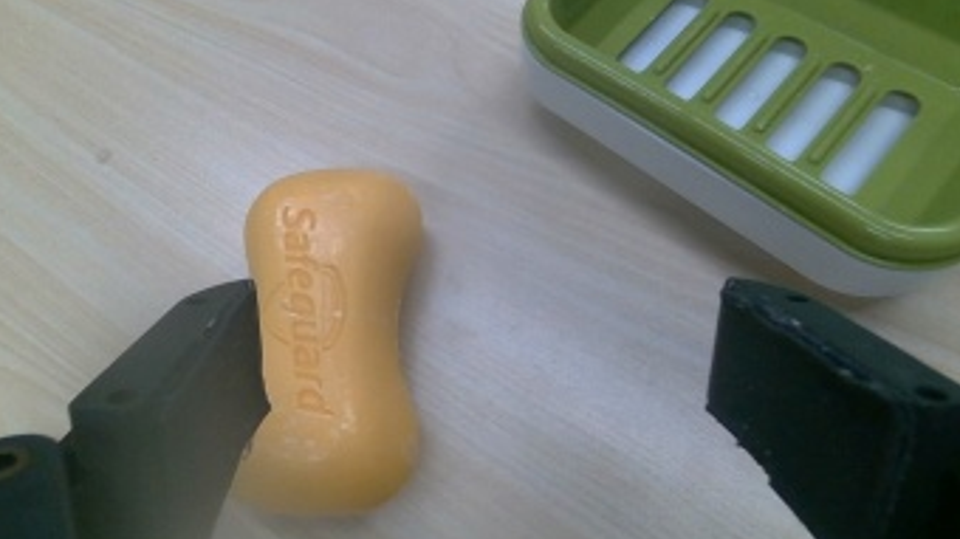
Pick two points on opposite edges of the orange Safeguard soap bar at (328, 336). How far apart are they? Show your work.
Real span ≈ 8.8 cm
Edges: (326, 512), (331, 171)
Span in the image = √((331 - 326)² + (512 - 171)²) = 341 px
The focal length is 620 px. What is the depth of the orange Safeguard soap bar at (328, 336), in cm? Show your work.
Depth = focal length · real span / span in the image = 620 · 8.8 / 341 = 16.0 cm
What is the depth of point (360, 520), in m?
0.161
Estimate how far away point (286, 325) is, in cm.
15.1
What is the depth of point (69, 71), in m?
0.239
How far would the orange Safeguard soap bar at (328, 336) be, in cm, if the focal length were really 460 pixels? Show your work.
Depth = focal length · real span / span in the image = 460 · 8.8 / 341 = 11.9 cm
